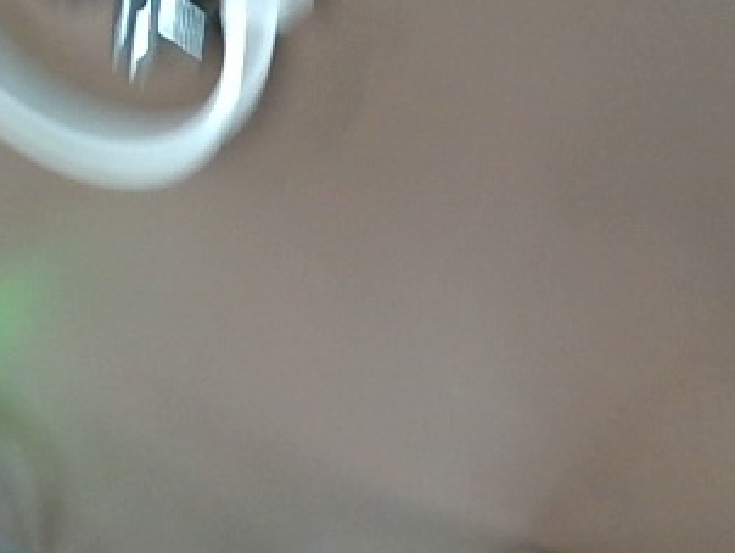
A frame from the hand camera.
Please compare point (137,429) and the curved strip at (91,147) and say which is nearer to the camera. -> curved strip at (91,147)
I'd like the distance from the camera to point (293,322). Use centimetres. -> 46.1
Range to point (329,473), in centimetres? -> 53.1
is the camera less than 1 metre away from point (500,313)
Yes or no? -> yes
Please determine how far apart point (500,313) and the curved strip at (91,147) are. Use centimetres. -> 18.8
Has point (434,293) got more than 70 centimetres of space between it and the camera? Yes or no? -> no
